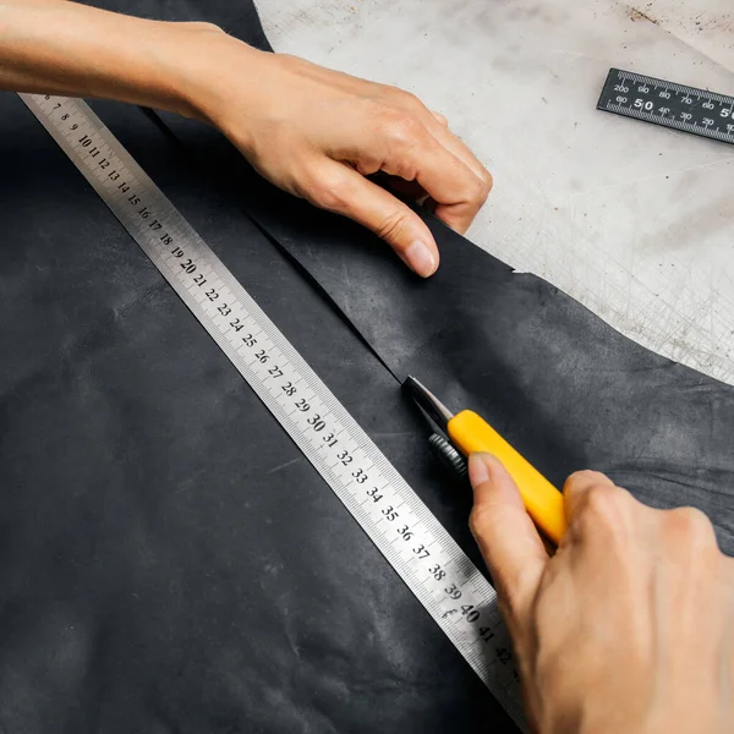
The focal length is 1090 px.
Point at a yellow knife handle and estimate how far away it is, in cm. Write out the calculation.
Position in the image: (518, 470)
Edge pixels: (458, 414), (565, 529)
Apparent span = sqrt((565 - 458)**2 + (529 - 414)**2) = 157 px
Physical span ~ 6.7 cm
Depth = focal length * physical span / apparent span = 1090 * 6.7 / 157 = 46.5 cm
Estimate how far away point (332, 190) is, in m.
0.510
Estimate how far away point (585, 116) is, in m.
0.618
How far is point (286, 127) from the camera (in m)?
0.504
